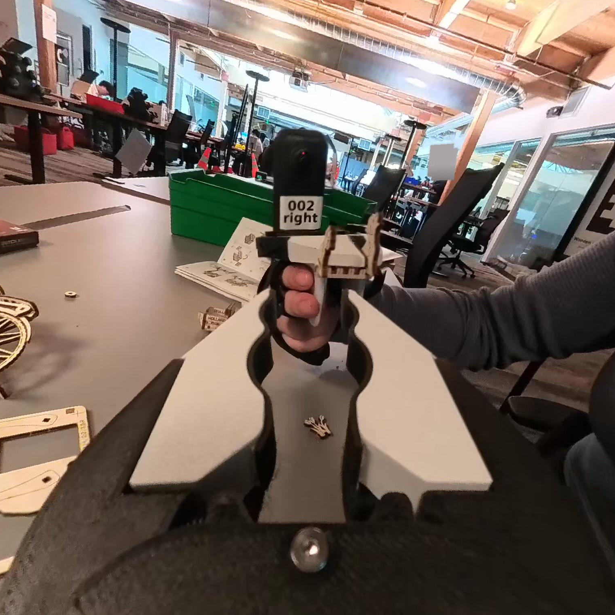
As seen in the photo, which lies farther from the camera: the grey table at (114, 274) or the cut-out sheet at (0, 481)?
I think the grey table.

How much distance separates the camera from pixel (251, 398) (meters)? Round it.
I'd say 0.08 m.

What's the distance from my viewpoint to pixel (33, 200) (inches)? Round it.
The camera is 22 in from pixel (33, 200).

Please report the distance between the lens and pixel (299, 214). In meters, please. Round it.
Pixel (299, 214) sits about 0.30 m away.

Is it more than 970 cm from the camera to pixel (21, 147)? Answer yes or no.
no

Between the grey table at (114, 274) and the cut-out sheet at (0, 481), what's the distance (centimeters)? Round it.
Looks like 28 cm.

